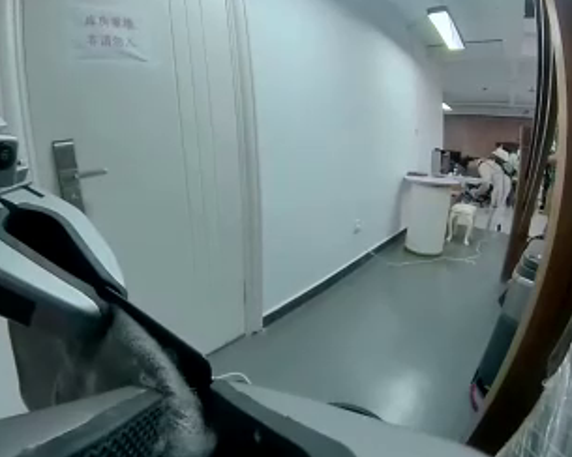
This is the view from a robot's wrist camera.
the spot at pixel (188, 251) vs the spot at pixel (280, 238) closest: spot at pixel (188, 251)
the spot at pixel (387, 77) vs the spot at pixel (165, 120) closest: spot at pixel (165, 120)
the spot at pixel (344, 259) vs the spot at pixel (210, 454) closest: spot at pixel (210, 454)
sensor-to-spot at pixel (319, 326) distance (metres): 1.72
est. distance the spot at pixel (387, 77) to the spot at pixel (319, 326) (metres): 2.26
